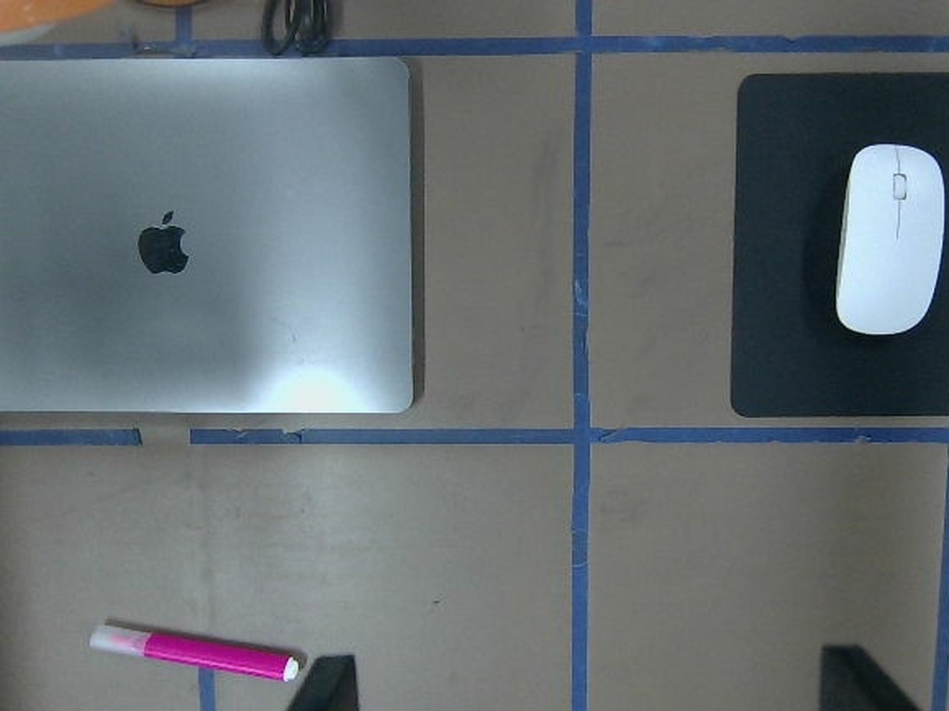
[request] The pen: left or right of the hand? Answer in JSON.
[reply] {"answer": "left"}
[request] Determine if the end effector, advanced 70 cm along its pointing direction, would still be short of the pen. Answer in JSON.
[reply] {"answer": false}
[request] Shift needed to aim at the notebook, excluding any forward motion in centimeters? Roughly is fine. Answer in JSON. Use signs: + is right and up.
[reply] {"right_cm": -21, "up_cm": 12}
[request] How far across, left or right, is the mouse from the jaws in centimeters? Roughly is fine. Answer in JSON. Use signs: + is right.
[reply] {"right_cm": 20}
